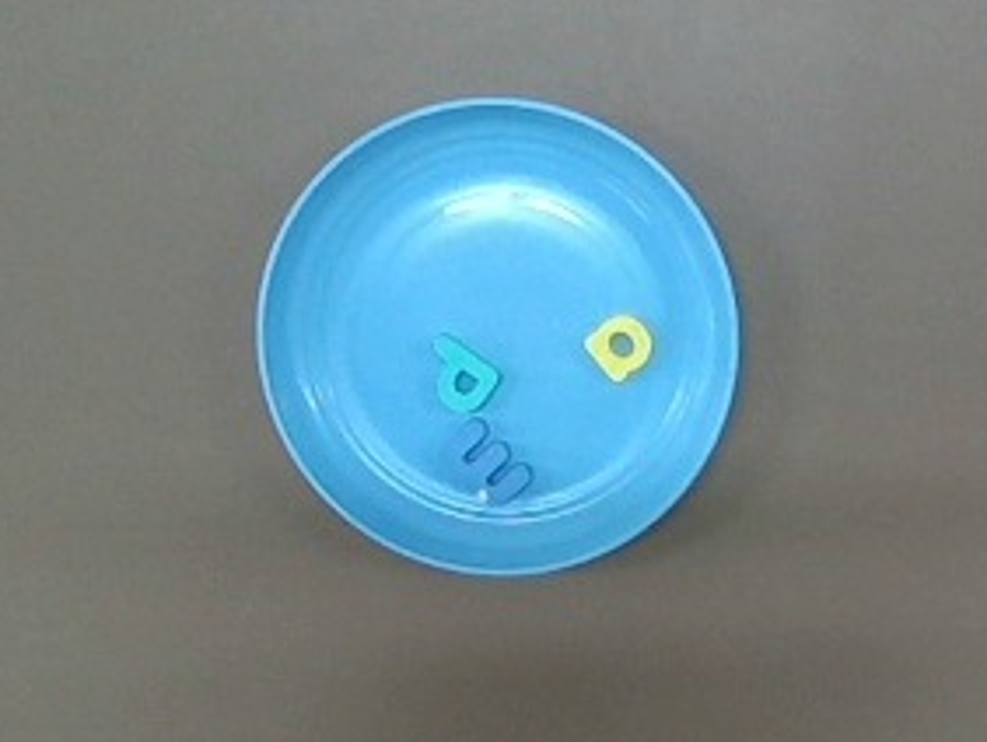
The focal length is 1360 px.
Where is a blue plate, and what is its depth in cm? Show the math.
Position in the image: (502, 306)
Opposite edges: (260, 336), (736, 336)
Size in pixels = 736 − 260 = 476 px
Actual size ≈ 19.5 cm
Depth = focal length × actual size ÷ size in pixels = 1360 × 19.5 ÷ 476 = 55.7 cm
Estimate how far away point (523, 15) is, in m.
0.56
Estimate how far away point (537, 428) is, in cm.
58.0
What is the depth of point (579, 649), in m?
0.60
